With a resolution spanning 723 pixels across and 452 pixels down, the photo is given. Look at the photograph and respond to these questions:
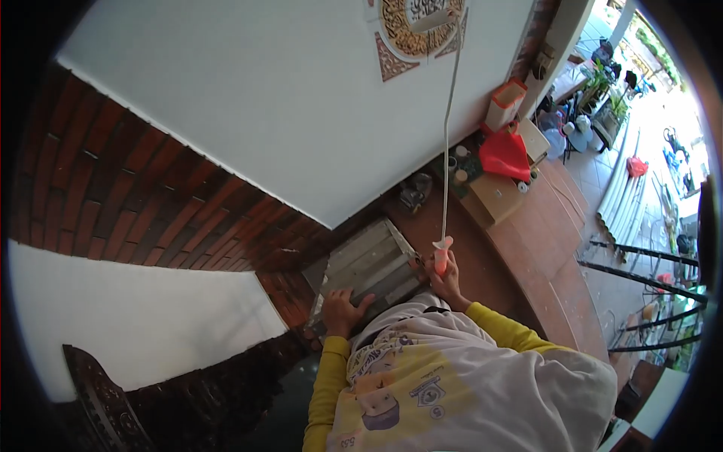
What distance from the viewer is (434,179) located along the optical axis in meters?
1.431

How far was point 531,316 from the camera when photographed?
1.226 meters

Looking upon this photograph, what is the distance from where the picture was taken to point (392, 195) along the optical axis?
143.2 centimetres

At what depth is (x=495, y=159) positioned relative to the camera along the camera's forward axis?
1.128 meters

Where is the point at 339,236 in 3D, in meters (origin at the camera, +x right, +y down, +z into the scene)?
(-0.176, 0.023, 1.843)

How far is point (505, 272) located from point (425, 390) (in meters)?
1.415

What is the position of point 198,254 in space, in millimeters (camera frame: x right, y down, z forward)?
(-638, 80, 733)

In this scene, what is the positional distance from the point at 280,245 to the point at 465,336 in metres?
1.029

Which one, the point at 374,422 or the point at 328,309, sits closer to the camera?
the point at 374,422

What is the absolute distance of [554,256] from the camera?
4.078 feet

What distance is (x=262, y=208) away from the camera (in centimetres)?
77.8

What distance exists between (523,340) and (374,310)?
14.37 inches

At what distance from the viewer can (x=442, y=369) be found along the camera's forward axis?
0.231m

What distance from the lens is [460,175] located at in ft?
4.431

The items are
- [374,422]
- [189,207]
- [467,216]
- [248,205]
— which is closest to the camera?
[374,422]

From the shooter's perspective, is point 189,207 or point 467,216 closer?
point 189,207

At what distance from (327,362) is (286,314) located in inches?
34.58

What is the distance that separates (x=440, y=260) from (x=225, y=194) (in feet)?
1.974

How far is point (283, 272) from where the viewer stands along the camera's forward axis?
1.546m

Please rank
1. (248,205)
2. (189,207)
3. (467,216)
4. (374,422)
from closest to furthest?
(374,422) < (189,207) < (248,205) < (467,216)

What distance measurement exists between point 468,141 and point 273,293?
160.1 centimetres

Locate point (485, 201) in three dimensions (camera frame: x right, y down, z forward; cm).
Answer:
(68.7, -17.8, 114.3)
